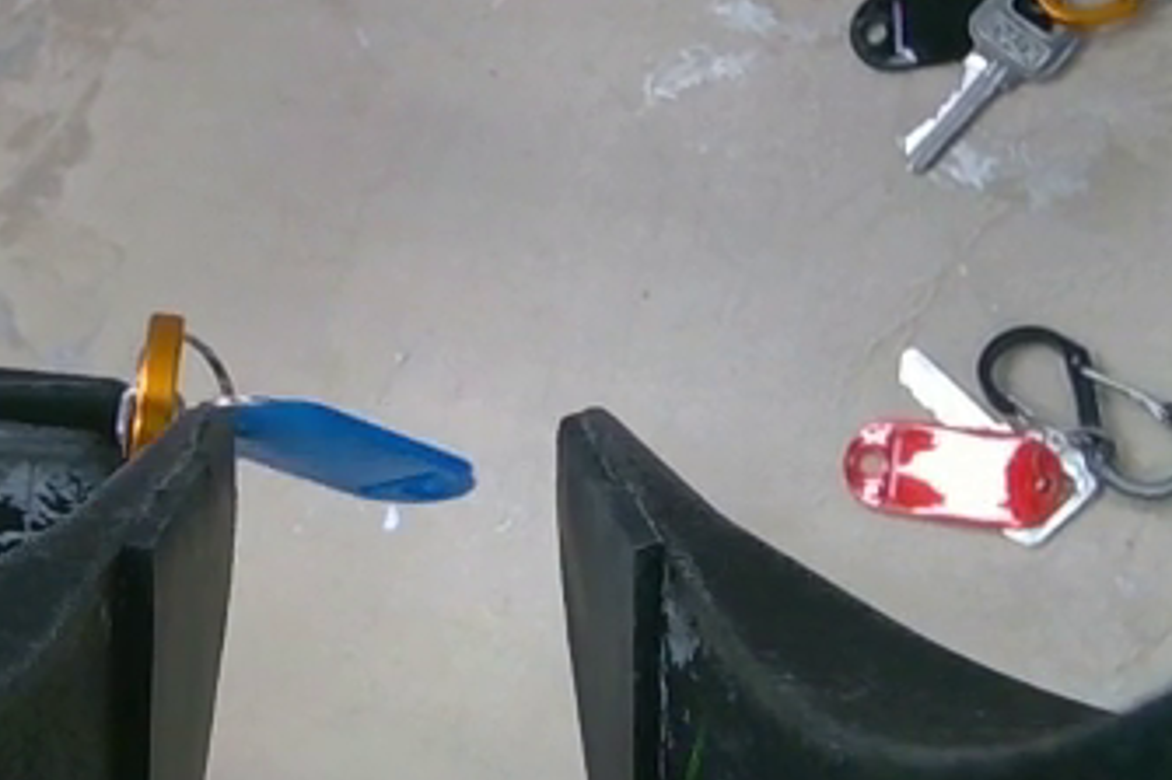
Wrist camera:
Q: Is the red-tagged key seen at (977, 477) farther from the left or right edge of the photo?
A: left
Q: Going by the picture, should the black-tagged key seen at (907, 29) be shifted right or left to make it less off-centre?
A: left
